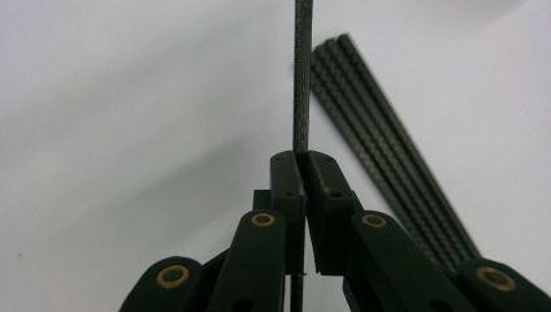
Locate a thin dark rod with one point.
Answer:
(302, 78)

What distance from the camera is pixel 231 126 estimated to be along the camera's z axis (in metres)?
0.147

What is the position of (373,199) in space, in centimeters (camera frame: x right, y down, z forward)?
(5.5, 2.4, 15.9)

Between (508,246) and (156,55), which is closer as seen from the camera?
(156,55)

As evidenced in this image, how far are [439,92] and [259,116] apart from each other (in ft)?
0.347

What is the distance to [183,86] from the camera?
143mm

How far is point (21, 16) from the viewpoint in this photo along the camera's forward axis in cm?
13.3

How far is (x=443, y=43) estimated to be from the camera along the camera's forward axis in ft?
0.531

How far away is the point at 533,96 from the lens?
0.559ft

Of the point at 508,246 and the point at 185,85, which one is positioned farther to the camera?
the point at 508,246

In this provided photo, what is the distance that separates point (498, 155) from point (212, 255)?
0.579 feet

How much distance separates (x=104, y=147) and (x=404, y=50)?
169 millimetres

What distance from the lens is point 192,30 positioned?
14.3 centimetres

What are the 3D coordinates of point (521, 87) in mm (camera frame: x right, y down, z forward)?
(149, -41, 169)

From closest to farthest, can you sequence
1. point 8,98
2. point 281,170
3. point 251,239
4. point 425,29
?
1. point 251,239
2. point 281,170
3. point 8,98
4. point 425,29

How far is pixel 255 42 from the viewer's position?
14.7cm

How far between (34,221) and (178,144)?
0.256 ft

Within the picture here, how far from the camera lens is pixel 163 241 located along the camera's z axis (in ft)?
0.474
